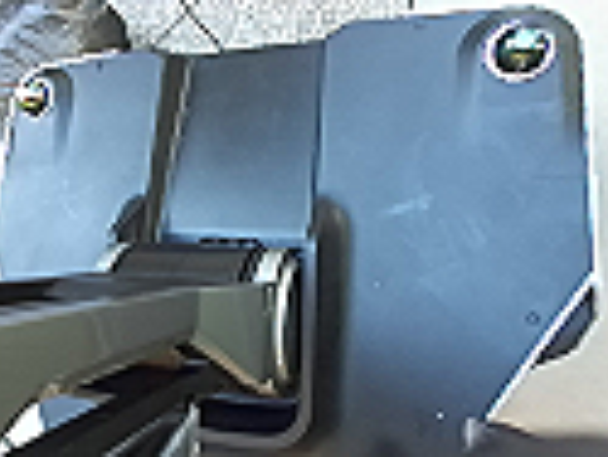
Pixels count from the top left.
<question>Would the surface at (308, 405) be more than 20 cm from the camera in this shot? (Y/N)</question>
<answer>Y</answer>
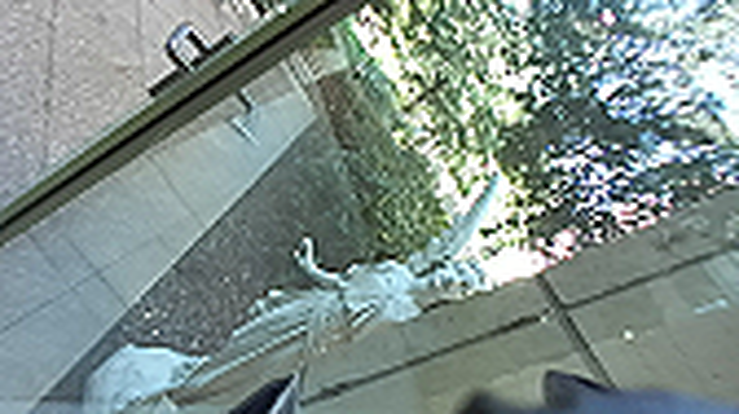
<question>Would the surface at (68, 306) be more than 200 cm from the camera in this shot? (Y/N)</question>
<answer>N</answer>
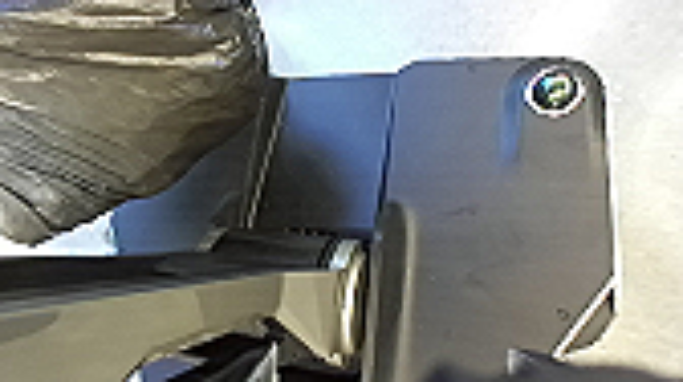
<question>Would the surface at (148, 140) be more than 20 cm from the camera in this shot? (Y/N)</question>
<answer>Y</answer>
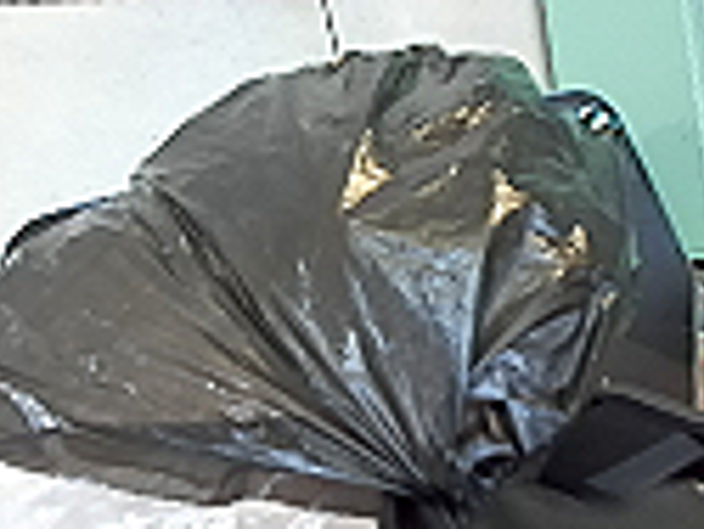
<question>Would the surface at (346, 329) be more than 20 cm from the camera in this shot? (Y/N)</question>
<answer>N</answer>
